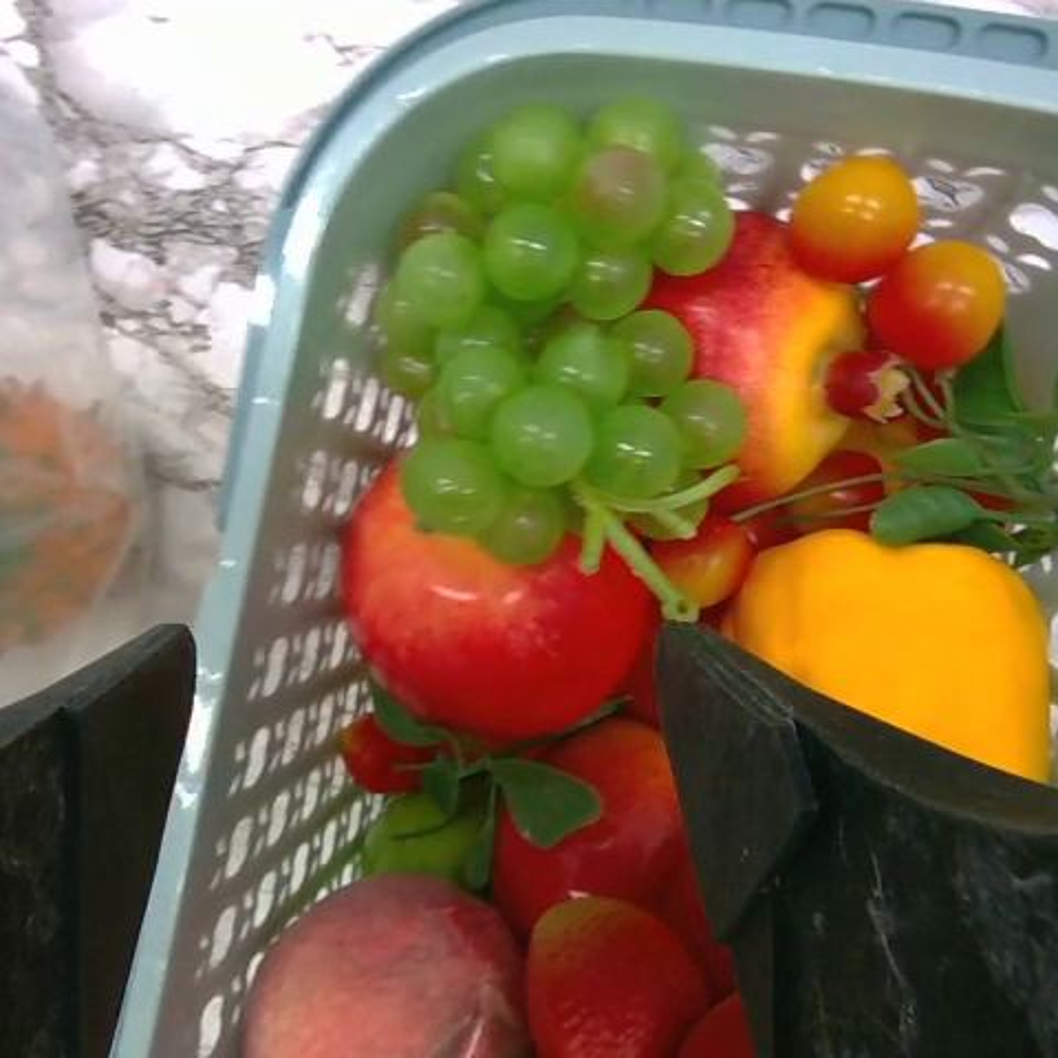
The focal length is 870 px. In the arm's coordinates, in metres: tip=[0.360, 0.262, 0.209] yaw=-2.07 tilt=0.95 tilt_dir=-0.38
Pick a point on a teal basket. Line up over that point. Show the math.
Teal basket: at (1023, 122)
Going straight down, the gripper lands at: (459, 627)
Offset right in the image ≈ 0.107 m
Offset up in the image ≈ 0.092 m
Image right, in the arm's axes = (cos(yaw), sin(yaw)) = (cos(-2.07), sin(-2.07)) = (-0.479, -0.878)
Image up, in the arm's axes = (-sin(yaw), cos(yaw)) = (0.878, -0.479)
Move = offset right · image right + offset up · image up = 0.107 · (-0.479, -0.878) + 0.092 · (0.878, -0.479) = (0.030, -0.138) m
Target = tip + move = (0.360, 0.262) + (0.030, -0.138) = (0.390, 0.124) m
Distance to move = √(0.030² + (-0.138)²) = 0.141 m
Lined up before the move (within 0.02 m)? 0.141 ≥ 0.02, so no
